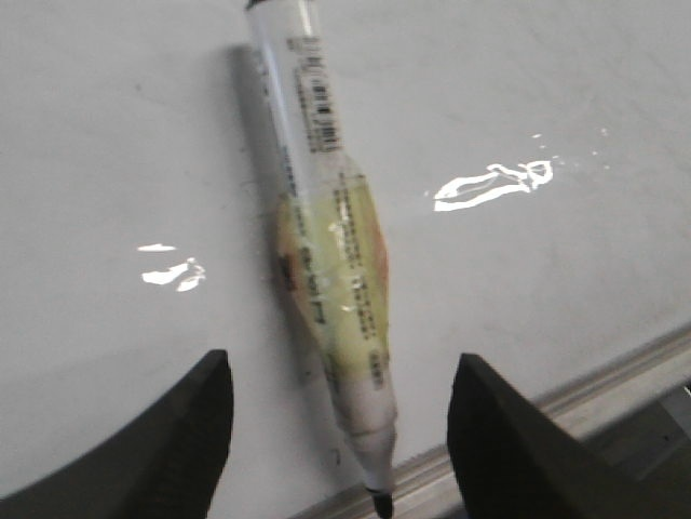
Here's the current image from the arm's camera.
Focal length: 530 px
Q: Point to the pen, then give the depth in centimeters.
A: (x=312, y=183), 12.1 cm
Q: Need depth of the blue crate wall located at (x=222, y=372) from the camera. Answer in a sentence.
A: I can't see the blue crate wall here.
